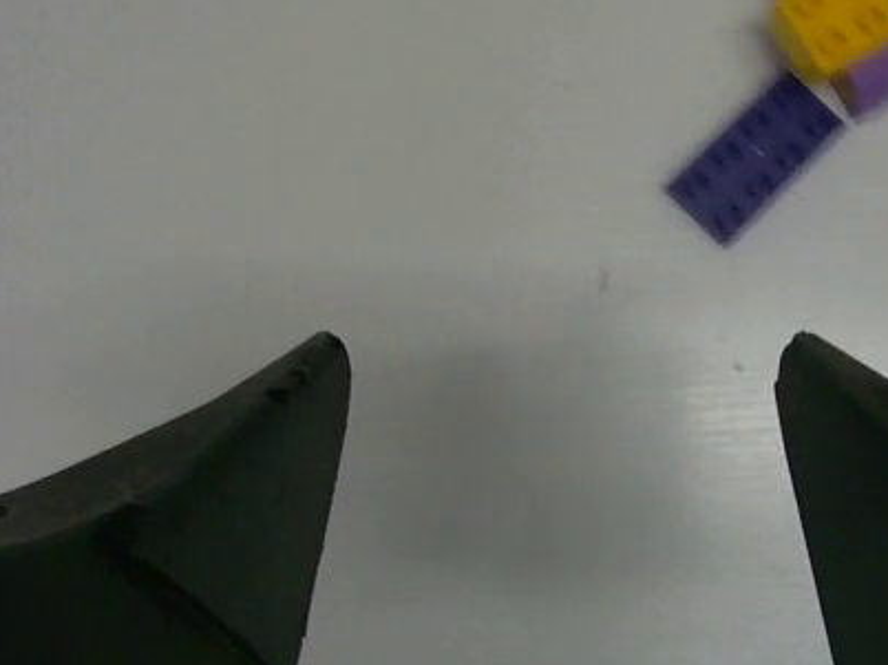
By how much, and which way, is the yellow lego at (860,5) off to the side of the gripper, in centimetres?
right 10.1 cm
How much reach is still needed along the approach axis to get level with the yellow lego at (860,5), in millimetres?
168 mm
